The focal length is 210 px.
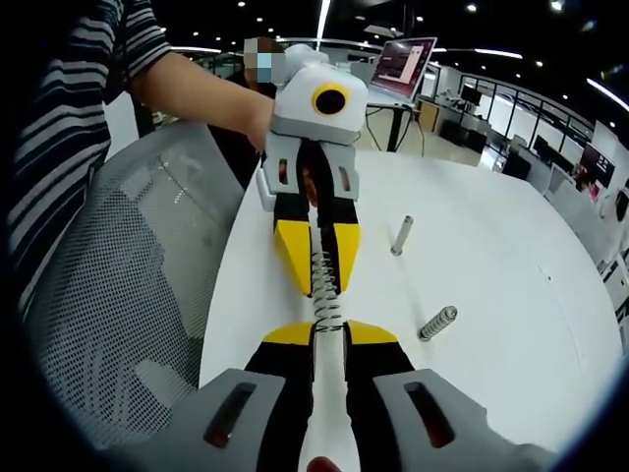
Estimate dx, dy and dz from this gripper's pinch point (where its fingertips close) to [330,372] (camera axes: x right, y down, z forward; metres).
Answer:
(0.003, 0.063, 0.032)

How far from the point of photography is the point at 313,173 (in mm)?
182

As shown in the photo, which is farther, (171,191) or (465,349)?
(171,191)

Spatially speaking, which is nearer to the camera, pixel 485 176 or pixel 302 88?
pixel 302 88

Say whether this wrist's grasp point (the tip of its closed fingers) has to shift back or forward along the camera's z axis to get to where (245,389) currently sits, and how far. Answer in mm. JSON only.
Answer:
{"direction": "back", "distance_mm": 76}

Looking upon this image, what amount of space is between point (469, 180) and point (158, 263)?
0.723 m

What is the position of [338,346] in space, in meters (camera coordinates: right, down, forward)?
(0.015, 0.107, 0.176)

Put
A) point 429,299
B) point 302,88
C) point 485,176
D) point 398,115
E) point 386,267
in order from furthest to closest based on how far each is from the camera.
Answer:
point 398,115 → point 485,176 → point 386,267 → point 429,299 → point 302,88

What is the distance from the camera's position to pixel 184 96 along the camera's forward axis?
0.197 metres

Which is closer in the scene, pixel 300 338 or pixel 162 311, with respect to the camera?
pixel 300 338

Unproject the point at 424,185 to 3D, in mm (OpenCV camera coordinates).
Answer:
(232, -110, 429)

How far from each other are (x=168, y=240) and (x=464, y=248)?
16.85 inches

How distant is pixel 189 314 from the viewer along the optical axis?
0.192 meters

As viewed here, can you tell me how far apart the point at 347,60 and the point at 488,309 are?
571.0cm

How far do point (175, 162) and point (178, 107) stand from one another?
0.085m

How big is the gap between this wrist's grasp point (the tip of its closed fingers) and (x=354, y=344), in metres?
0.049

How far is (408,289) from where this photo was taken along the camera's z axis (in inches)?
8.97

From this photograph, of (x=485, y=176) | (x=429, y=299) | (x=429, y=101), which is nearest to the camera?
(x=429, y=299)

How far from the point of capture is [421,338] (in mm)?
180

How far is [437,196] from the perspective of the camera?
399mm

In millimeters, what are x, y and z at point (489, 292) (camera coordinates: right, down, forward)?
(240, 85, 220)

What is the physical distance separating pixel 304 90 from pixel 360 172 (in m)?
0.344

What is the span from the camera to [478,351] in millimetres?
159

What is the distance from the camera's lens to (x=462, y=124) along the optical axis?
11.759 feet

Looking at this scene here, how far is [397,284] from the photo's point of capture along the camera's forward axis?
0.763 ft

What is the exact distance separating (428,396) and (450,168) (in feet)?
2.184

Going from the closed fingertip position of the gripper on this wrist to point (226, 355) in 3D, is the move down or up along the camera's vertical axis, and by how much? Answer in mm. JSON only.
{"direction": "down", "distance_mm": 54}
